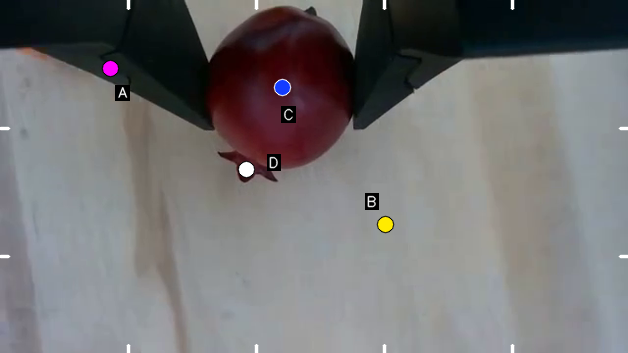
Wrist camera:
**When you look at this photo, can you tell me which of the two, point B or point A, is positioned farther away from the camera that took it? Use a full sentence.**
Of point B and point A, the camera is farther from point B.

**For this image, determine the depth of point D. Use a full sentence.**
From the lens, point D is about 13 centimeters away.

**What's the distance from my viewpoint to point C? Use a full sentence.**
The range from the camera to point C is 8 centimeters.

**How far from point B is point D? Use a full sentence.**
Between point D and point B, the distance is 6 centimeters.

